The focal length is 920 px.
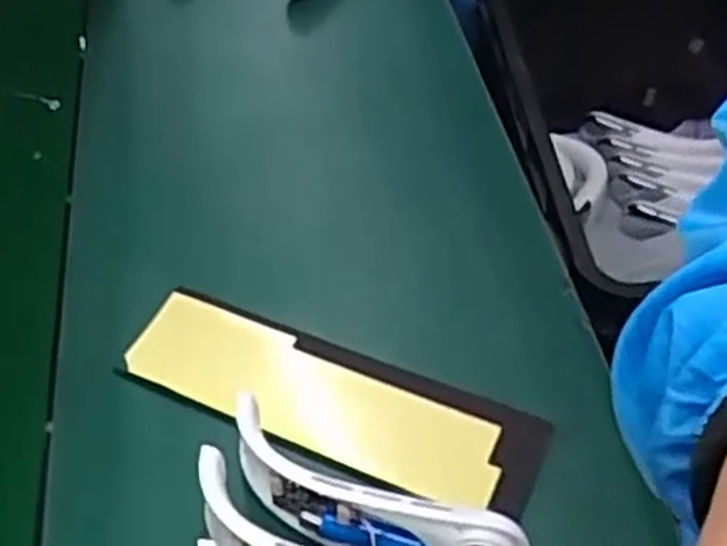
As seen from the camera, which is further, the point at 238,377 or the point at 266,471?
the point at 238,377

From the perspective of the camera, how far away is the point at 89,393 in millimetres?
651

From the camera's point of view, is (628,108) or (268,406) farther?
(628,108)

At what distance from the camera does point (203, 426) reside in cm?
64.9

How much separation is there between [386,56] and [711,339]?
981 mm

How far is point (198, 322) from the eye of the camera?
0.69 m

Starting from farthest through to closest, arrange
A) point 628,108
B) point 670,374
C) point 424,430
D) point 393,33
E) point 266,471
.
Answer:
point 628,108 → point 393,33 → point 424,430 → point 266,471 → point 670,374

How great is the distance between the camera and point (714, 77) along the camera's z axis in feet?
4.41

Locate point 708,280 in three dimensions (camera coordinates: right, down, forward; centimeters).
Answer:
(11.4, 0.2, 31.5)

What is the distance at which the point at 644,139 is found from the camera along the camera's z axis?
1322mm

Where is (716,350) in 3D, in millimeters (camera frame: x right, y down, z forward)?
(110, 24, 297)

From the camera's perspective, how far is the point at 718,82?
1.36m

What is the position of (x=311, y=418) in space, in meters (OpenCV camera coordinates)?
(-0.036, 0.101, 0.641)

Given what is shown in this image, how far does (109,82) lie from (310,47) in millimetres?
248

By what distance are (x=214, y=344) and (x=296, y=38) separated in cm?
54.5

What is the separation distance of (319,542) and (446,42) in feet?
2.95

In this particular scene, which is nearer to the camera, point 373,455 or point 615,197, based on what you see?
point 373,455

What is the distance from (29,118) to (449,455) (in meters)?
0.58

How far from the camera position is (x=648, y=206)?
1.24 meters

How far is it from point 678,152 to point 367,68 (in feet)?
1.46

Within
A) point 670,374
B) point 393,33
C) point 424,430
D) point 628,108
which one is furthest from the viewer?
point 628,108

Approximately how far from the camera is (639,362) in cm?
32.7

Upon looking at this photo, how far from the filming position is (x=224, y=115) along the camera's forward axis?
1145mm
